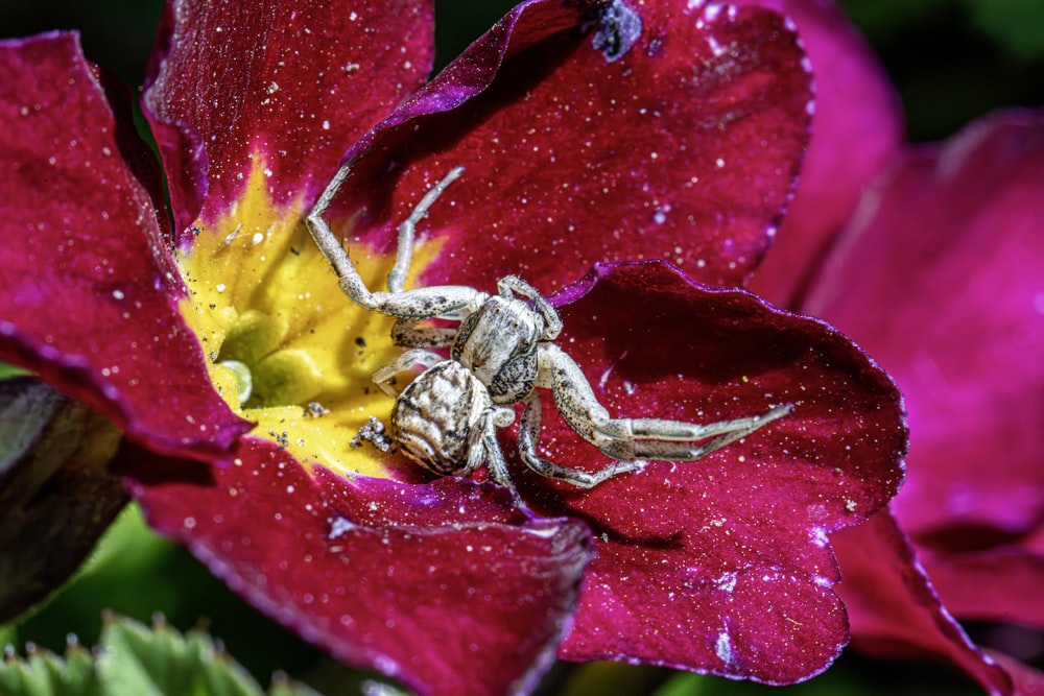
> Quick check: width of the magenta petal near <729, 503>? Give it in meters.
0.011
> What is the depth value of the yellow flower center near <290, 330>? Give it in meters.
0.063
